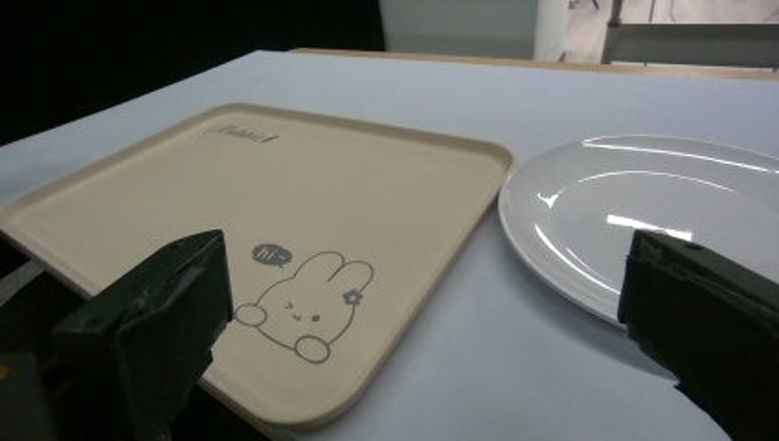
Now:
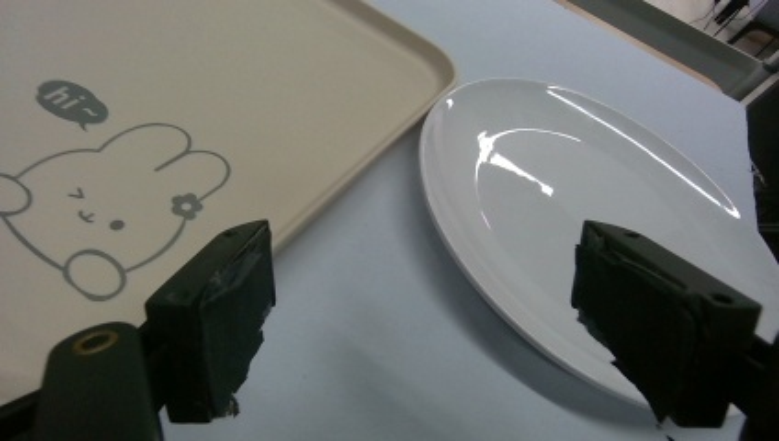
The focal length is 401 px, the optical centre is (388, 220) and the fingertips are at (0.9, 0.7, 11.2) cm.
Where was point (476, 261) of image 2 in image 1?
[570, 285]
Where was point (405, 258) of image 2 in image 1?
[513, 297]
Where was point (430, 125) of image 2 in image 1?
[503, 200]
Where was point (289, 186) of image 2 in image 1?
[414, 269]
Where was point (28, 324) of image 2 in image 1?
[284, 383]
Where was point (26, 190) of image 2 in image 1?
[262, 309]
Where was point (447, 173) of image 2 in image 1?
[526, 229]
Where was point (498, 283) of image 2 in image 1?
[594, 297]
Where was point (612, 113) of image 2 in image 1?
[663, 140]
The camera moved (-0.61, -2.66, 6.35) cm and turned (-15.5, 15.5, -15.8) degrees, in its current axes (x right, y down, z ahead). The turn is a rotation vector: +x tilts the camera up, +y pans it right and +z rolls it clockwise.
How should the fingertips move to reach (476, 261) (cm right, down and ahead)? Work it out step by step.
Same point in image 1: (570, 285)
Lens distortion: small
With the camera's turn undone = (570, 285) rotated by (15.5, -15.5, 15.8) degrees = (442, 204)
Shift in y = 204 - 261 = -57 px
Pixels from centre = 204 - 220 = -16 px
Depth = (focal length * move down - pixels from centre * move ahead) / shift = (401 * (-2.66) - (-16) * 6.35) / (-57) = (-1066.66 - (-101.6)) / (-57) = -965.06 / (-57) = 16.9 cm
Right of the camera = (x - centre x) * depth / focal length = (476 - 388) * 16.9 / 401 = 3.7 cm
Down from the camera = (y - centre y) * depth / focal length = (261 - 220) * 16.9 / 401 = 1.7 cm
Offset = (right, down, depth) - fingertips = (3.7, 1.7, 16.9) - (0.9, 0.7, 11.2) = (2.8, 1.0, 5.7) cm
Would closing now pinch that exact spot? no
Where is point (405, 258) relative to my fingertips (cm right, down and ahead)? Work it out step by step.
Same point in image 1: (513, 297)
Lens distortion: small
With the camera's turn undone = (513, 297) rotated by (15.5, -15.5, 15.8) degrees = (391, 202)
Shift in y = 202 - 258 = -56 px
Pixels from centre = 202 - 220 = -18 px
Depth = (focal length * move down - pixels from centre * move ahead) / shift = (401 * (-2.66) - (-18) * 6.35) / (-56) = (-1066.66 - (-114.3)) / (-56) = -952.36 / (-56) = 17.0 cm
Right of the camera = (x - centre x) * depth / focal length = (405 - 388) * 17.0 / 401 = 0.7 cm
Down from the camera = (y - centre y) * depth / focal length = (258 - 220) * 17.0 / 401 = 1.6 cm
Offset = (right, down, depth) - fingertips = (0.7, 1.6, 17.0) - (0.9, 0.7, 11.2) = (-0.2, 0.9, 5.8) cm
Would closing now pinch that exact spot? no
